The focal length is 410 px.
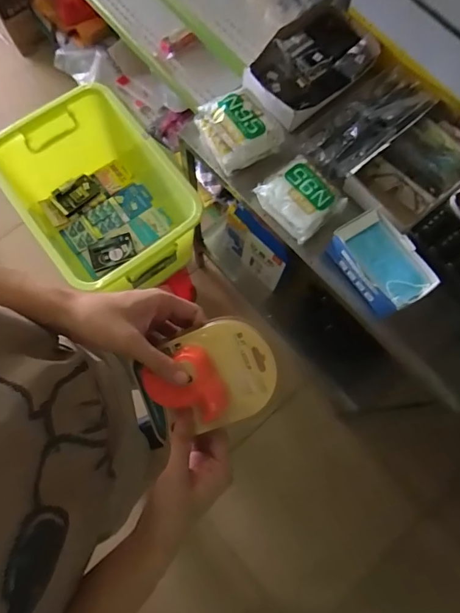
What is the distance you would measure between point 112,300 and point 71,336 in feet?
0.175

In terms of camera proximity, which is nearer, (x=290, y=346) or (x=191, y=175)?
(x=191, y=175)

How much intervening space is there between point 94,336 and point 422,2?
3.240 feet

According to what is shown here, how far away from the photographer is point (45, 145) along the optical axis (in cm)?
118.0

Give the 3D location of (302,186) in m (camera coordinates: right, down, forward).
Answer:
(0.140, -0.232, 0.810)

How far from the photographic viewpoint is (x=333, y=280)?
0.839 m

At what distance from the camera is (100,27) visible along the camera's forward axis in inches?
66.57

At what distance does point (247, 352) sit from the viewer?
16.61 inches

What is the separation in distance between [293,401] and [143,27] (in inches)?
57.10

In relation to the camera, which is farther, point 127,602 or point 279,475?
point 279,475

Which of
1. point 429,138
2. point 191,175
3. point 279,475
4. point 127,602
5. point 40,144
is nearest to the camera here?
point 127,602

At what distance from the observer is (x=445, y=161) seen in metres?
0.876

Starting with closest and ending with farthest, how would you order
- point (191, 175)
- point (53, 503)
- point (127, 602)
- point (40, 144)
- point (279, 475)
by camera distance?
point (53, 503), point (127, 602), point (40, 144), point (191, 175), point (279, 475)

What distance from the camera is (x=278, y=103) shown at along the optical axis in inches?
35.47

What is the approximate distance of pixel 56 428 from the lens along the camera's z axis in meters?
0.370

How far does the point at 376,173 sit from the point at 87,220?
34.25 inches

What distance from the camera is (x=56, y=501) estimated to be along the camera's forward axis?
13.66 inches

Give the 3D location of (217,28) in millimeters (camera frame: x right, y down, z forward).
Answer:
(-32, -683, 1040)

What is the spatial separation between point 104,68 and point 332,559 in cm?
206.7

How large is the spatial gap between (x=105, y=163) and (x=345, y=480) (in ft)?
4.368

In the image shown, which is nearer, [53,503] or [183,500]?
[53,503]

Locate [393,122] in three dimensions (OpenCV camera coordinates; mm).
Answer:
(333, -375, 865)

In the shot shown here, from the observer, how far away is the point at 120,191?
4.422 ft
